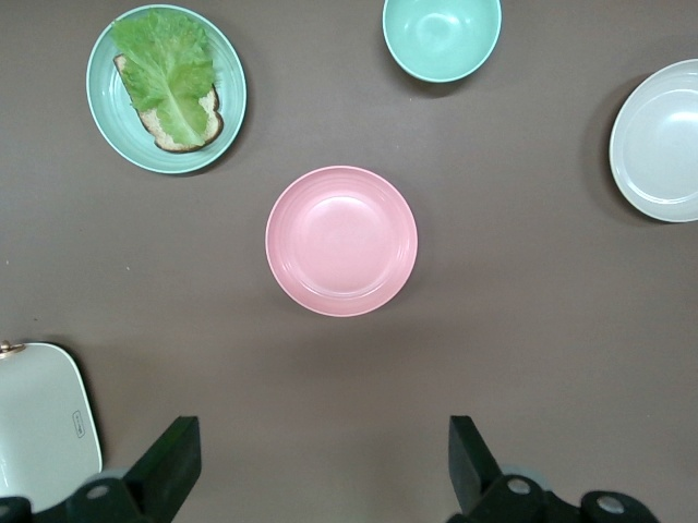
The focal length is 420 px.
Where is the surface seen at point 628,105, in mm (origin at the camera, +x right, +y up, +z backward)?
(338, 197, -512)

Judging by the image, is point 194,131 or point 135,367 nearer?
point 194,131

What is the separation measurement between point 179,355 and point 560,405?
1.814 feet

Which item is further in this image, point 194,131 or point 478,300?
point 478,300

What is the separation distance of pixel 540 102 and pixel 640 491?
58.2cm

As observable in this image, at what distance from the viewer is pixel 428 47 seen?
0.521m

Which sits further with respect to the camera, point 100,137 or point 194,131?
point 100,137

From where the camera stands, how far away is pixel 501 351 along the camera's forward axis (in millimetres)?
593

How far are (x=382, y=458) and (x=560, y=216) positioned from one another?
0.427 m

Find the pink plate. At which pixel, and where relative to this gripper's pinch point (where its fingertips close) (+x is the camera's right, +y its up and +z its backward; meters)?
(341, 241), offset (-0.004, 0.096, -0.406)

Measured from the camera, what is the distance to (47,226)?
1.896 ft

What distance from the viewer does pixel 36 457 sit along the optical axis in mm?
513

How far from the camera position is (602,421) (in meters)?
0.607

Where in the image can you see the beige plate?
(659,141)

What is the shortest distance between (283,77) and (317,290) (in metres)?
0.280

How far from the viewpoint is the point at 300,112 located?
1.797 feet

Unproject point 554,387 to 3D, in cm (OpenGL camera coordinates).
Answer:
(28.9, -17.3, -60.0)

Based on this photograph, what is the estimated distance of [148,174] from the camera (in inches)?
22.23

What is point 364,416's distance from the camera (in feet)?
2.016
